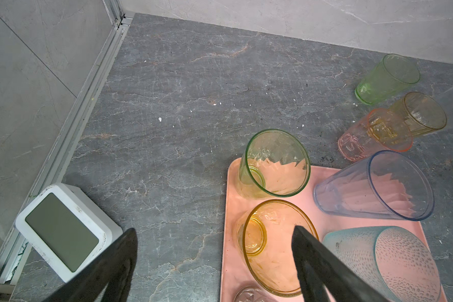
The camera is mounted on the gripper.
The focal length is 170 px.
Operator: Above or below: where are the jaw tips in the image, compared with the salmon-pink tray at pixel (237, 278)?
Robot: above
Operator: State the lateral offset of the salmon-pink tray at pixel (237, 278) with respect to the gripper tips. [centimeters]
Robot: right: 3.7
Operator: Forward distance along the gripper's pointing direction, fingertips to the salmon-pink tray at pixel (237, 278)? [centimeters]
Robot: 9.4
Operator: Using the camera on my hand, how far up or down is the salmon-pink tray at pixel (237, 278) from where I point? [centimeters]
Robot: down: 22.6
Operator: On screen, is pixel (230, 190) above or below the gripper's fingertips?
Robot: above
